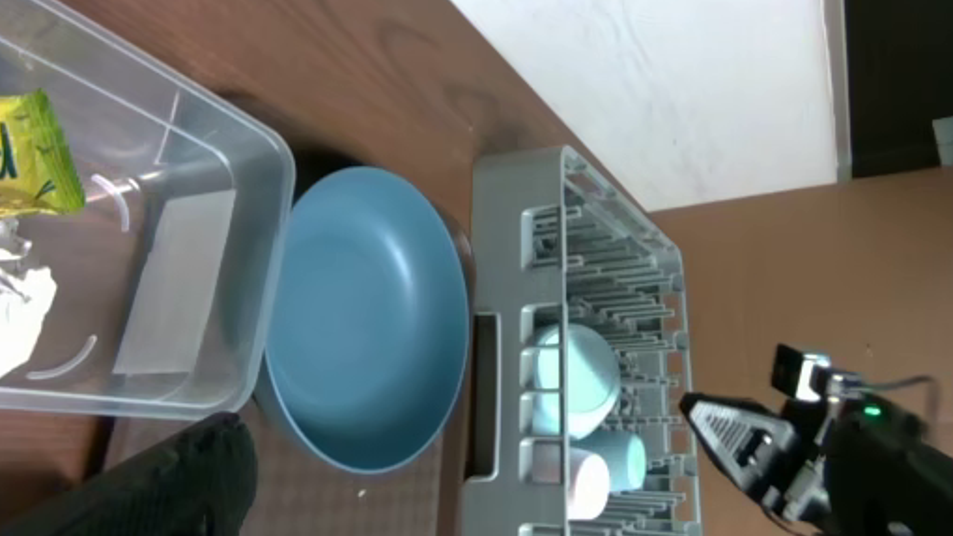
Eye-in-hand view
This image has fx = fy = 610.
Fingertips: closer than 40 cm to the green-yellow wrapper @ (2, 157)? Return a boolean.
true
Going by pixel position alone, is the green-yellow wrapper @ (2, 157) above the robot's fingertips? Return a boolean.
true
